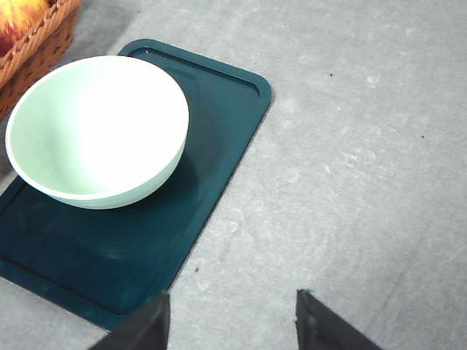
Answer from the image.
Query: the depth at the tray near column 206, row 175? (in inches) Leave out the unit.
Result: 13.6
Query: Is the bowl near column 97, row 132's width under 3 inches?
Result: No.
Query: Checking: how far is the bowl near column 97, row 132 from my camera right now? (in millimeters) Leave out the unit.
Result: 344
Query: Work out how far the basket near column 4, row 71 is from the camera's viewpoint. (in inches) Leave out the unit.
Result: 12.8
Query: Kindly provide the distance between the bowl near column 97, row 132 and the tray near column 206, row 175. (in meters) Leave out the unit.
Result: 0.100
